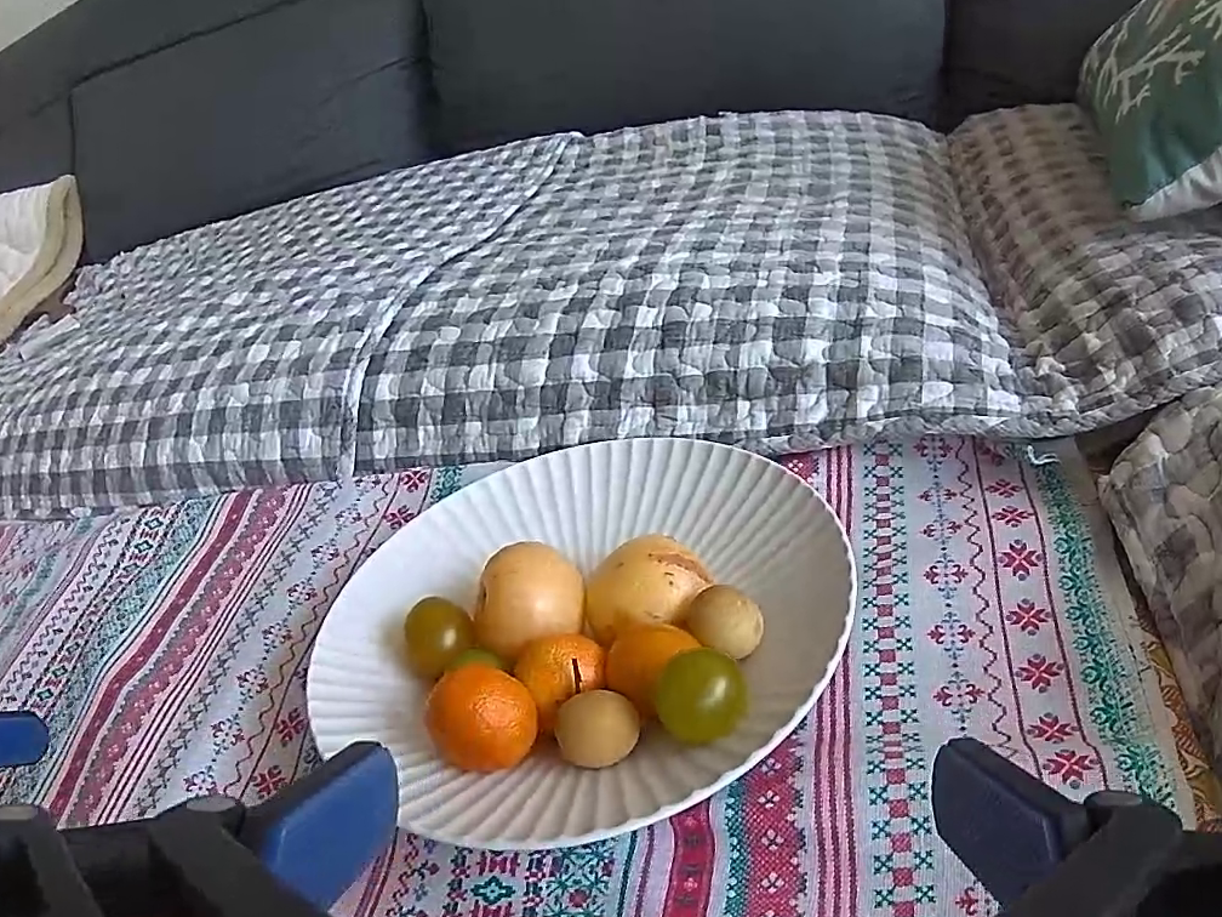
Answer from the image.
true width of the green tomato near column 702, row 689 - 28 mm
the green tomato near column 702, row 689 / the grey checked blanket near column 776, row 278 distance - 283 mm
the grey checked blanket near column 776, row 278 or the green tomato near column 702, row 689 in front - the green tomato
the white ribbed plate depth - 364 mm
